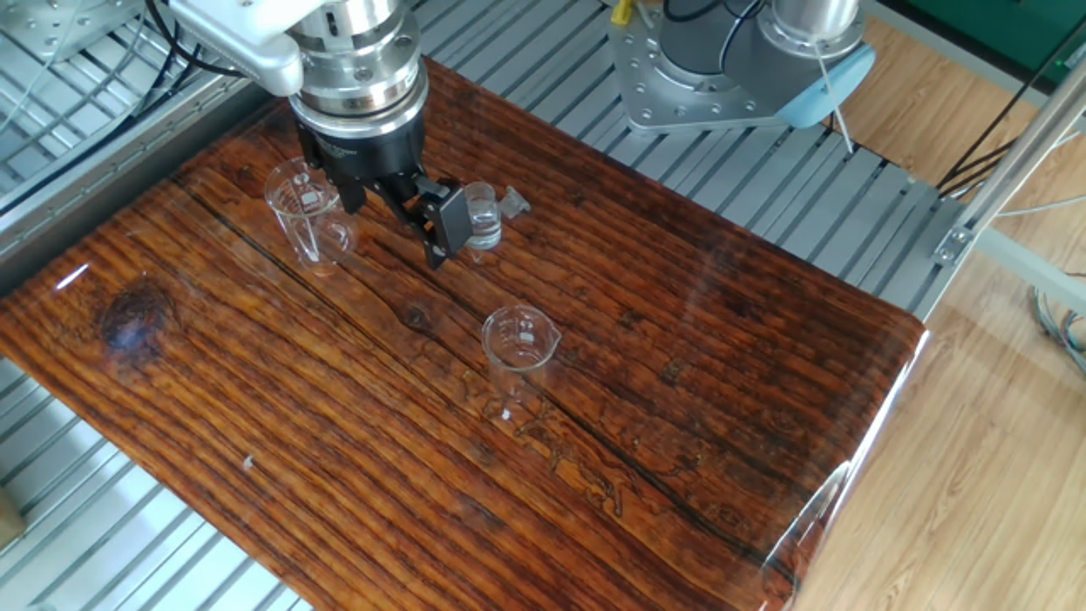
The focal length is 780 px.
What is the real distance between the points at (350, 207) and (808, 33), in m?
0.504
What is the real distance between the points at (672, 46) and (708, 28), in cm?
7.1
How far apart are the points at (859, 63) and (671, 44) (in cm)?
23.7
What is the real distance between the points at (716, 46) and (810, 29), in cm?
13.8
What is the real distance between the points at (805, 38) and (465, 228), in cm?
46.3
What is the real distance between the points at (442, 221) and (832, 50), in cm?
50.7
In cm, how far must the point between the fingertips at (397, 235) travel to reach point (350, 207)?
4.6
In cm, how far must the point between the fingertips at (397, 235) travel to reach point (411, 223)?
7.7
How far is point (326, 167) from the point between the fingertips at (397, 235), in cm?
7.8
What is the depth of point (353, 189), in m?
0.641
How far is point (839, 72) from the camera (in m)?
0.844
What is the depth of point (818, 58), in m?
0.827
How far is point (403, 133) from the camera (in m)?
0.514
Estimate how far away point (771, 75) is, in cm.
87.5
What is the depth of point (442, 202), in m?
0.541
